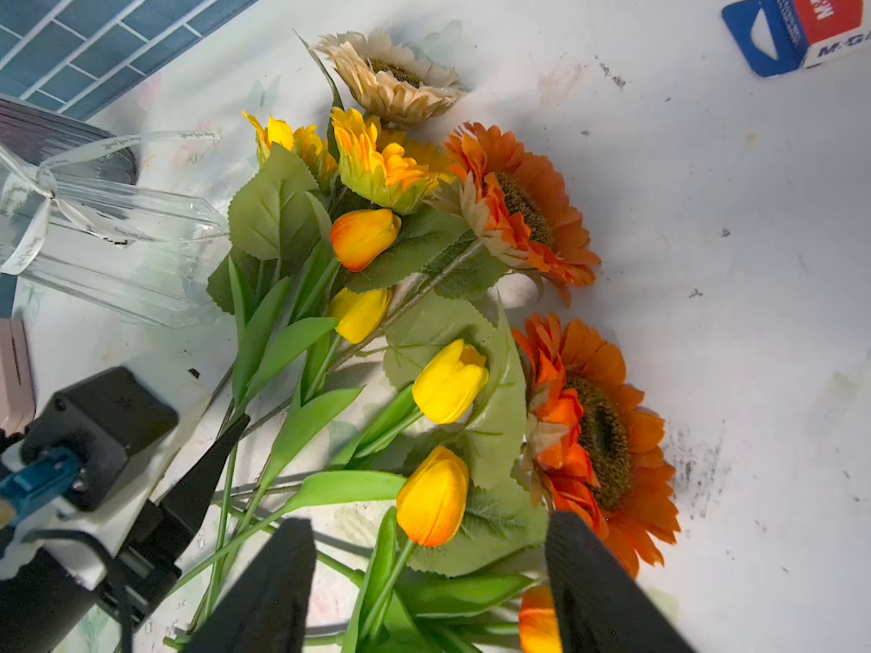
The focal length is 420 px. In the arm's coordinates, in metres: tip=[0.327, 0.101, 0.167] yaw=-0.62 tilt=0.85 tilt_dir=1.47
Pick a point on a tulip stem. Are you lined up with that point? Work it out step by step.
Tulip stem: pixel (376, 614)
Going straight down, the gripper lands at: (538, 475)
Offset right in the image ≈ -0.105 m
Offset up in the image ≈ -0.081 m
Image right, in the arm's axes = (cos(yaw), sin(yaw)) = (cos(-0.62), sin(-0.62)) = (0.814, -0.581)
Image up, in the arm's axes = (-sin(yaw), cos(yaw)) = (0.581, 0.814)
Move = offset right * image right + offset up * image up = -0.105 * (0.814, -0.581) + (-0.081) * (0.581, 0.814) = (-0.133, -0.005) m
New position = tip + move = (0.327, 0.101) + (-0.133, -0.005) = (0.194, 0.096) m
Distance to move = sqrt((-0.133)^2 + (-0.005)^2) = 0.133 m
Lined up (within 0.02 m)? 0.133 >= 0.02, so no
